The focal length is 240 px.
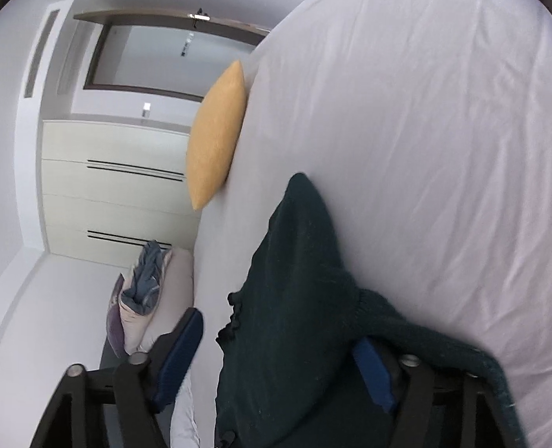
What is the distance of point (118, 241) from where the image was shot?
2212 millimetres

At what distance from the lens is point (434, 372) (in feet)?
0.187

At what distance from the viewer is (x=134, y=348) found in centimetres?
115.6

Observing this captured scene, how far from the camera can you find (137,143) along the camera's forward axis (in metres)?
1.894

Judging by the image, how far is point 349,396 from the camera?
0.330 feet

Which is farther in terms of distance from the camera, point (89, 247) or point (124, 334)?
point (89, 247)

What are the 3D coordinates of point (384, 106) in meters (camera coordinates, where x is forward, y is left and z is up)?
(0.129, -0.068, 0.076)

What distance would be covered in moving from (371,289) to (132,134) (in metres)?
2.378

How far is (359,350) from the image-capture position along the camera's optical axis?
84 millimetres

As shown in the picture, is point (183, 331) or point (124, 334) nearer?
point (183, 331)

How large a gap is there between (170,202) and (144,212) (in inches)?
11.76

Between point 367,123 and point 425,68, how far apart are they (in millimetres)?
58

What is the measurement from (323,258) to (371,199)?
1.79 inches

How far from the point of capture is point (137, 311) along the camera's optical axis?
1.059 meters

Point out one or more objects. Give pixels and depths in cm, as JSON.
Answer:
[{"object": "doorway", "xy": [171, 53], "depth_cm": 201.6}]

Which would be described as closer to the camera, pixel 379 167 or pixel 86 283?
pixel 379 167

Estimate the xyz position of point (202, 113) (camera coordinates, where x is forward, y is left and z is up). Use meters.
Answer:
(0.601, 0.202, 0.313)

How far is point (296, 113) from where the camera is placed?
0.263 meters
